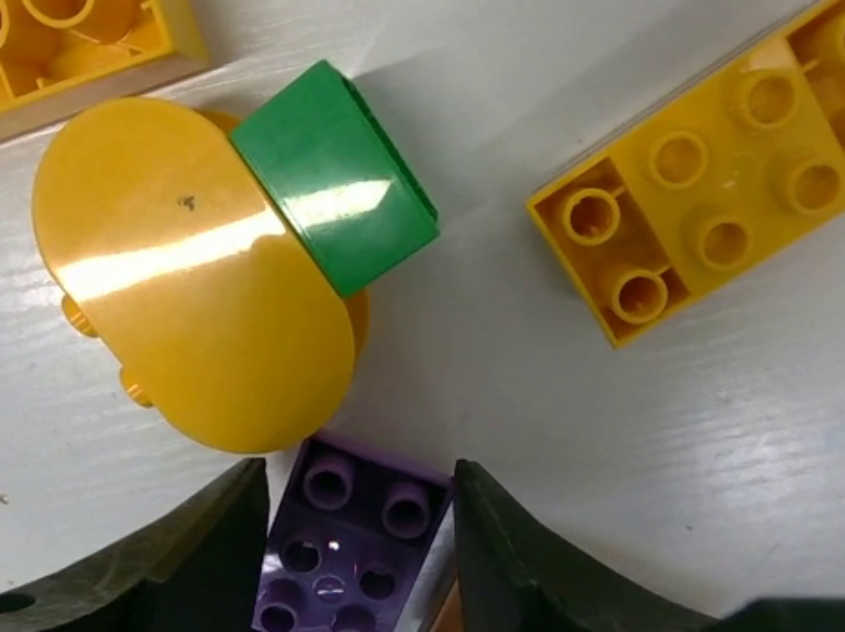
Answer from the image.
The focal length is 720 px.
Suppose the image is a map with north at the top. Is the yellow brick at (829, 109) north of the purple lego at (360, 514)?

yes

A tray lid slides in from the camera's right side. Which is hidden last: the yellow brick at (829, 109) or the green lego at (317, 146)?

the green lego

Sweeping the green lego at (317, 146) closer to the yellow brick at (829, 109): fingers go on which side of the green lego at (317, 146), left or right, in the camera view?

left

